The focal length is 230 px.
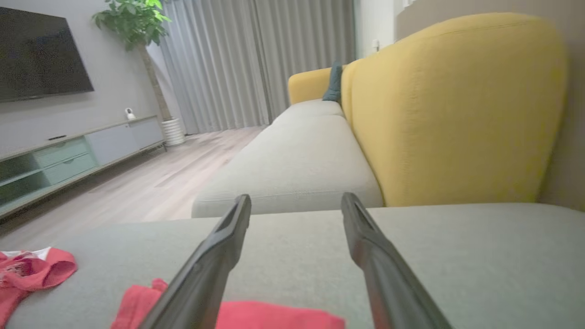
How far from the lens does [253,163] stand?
78.4 centimetres

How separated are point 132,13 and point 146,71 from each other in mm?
816

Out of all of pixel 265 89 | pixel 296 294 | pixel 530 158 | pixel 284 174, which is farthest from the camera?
pixel 265 89

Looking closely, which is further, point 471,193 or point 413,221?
point 471,193

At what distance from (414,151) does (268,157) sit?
0.492 meters

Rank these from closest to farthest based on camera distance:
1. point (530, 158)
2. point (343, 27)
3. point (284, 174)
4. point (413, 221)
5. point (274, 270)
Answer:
1. point (274, 270)
2. point (413, 221)
3. point (530, 158)
4. point (284, 174)
5. point (343, 27)

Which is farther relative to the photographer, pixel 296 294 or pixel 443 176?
pixel 443 176

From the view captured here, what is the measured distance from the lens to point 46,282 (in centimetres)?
34.0

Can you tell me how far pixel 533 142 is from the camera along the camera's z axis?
16.24 inches

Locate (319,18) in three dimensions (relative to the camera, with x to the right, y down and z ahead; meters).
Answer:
(0.374, -2.308, 3.124)

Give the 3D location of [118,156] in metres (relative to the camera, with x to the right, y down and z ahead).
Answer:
(-1.820, -0.276, 2.316)

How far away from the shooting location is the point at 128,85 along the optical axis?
9.541 ft

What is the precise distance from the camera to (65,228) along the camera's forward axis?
1386 mm

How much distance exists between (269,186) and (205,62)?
12.194ft

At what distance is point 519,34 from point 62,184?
8.951 ft

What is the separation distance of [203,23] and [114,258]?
13.139 feet

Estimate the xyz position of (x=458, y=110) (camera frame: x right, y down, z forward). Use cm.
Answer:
(30.9, -13.4, 41.2)

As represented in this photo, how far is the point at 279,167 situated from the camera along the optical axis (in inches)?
28.07

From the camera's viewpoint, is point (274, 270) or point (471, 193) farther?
point (471, 193)

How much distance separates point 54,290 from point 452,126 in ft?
2.427

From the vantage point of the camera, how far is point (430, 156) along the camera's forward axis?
1.506ft

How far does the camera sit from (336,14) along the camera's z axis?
121.12 inches

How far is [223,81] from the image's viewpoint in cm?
363.1
